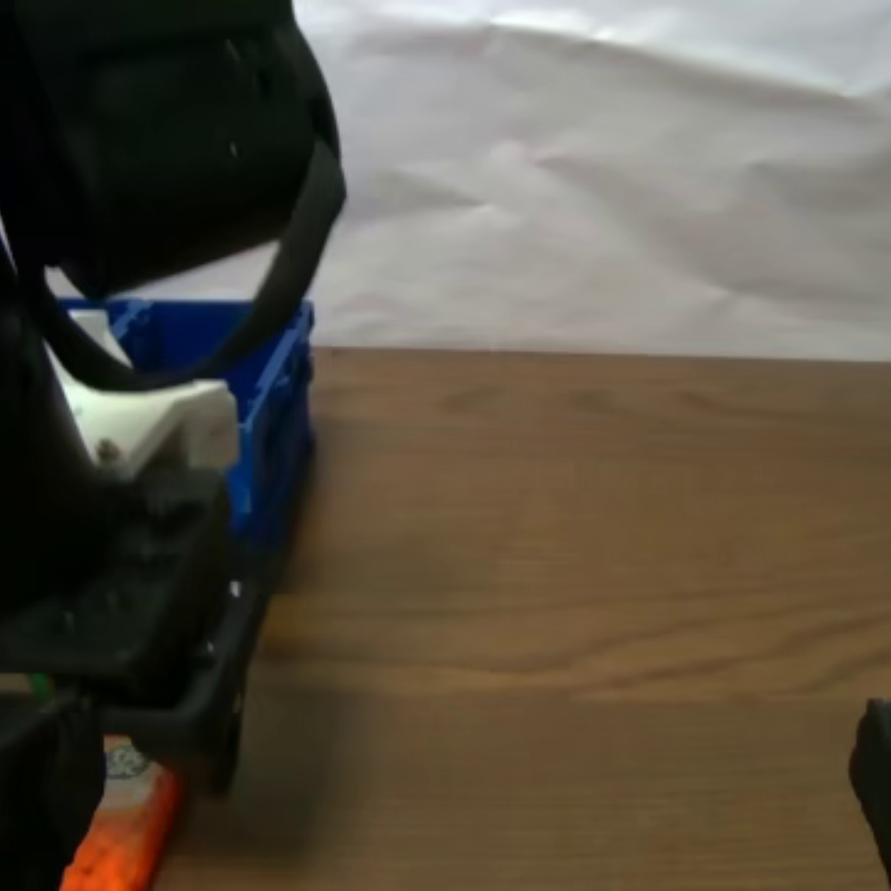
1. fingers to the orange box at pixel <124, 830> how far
20.6 centimeters
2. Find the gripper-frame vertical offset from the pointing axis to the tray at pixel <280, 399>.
down 9.0 centimeters
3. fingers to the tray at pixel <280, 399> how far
31.5 centimeters
